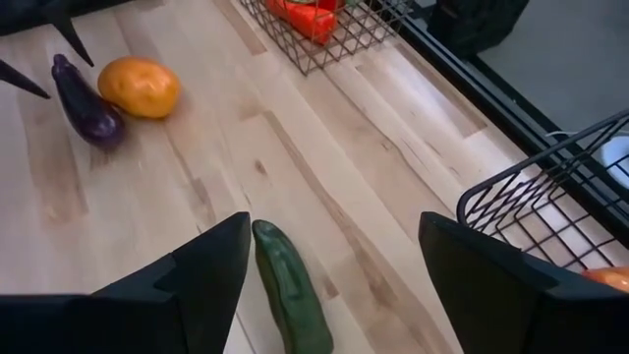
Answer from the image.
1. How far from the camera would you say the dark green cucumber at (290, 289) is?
Roughly 25.5 cm.
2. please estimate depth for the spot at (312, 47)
Looks like 44.7 cm.
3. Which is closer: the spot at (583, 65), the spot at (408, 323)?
The spot at (408, 323), I think.
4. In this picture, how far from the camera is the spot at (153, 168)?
Roughly 34.5 cm.
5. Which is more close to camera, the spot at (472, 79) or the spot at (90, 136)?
It's the spot at (90, 136).
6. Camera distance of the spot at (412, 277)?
The spot at (412, 277) sits about 29.6 cm away.
